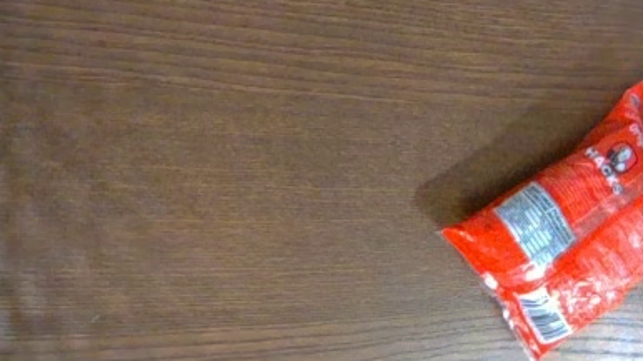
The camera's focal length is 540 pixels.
How far back from the lens is pixel [592, 103], in cm? A rough figure will do. Number only. -> 33
Distance from camera to pixel [497, 298]: does it exceed 80 cm? (yes/no) -> no
What's the camera's distance to pixel [422, 280], in cm? A rough figure will do. Number only. -> 33
What is the distance between the camera and pixel [272, 135], in cm? A rough figure will do. Number only. -> 32
how about pixel [132, 54], is it farther than 20 cm from the camera
(yes/no) -> yes
I want to know how far pixel [277, 27] is from the camera. Answer in cm. A rough figure will do. Number only. -> 31
